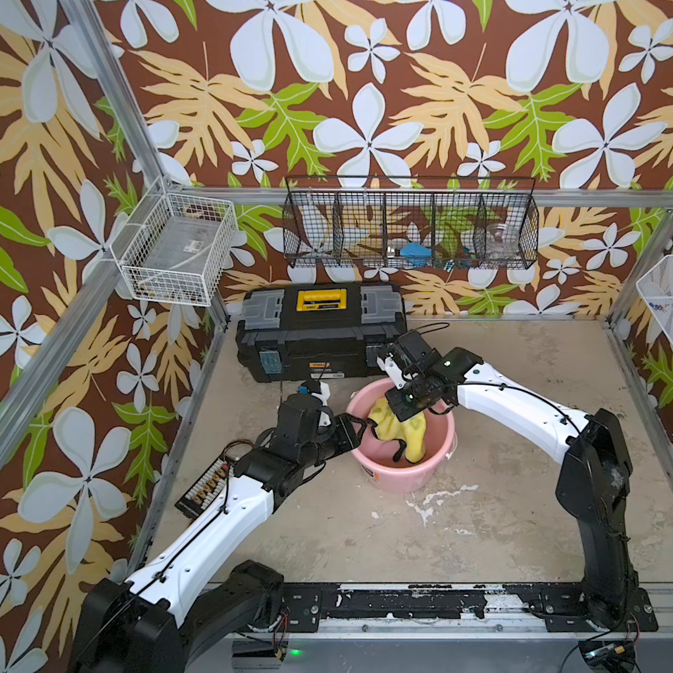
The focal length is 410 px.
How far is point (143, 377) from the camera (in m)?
0.89
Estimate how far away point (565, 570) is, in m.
0.81
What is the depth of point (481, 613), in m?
0.76
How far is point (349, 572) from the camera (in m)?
0.81
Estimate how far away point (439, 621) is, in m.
0.75
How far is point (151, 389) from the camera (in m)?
0.92
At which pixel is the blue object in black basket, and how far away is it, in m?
(417, 253), 0.963 m
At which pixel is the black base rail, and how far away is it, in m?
(293, 608), 0.752 m
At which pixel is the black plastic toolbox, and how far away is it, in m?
(312, 329), 0.966 m
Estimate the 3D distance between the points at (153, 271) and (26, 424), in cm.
32.9
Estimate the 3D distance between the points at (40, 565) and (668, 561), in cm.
110.2
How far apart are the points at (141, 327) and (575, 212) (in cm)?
103.7
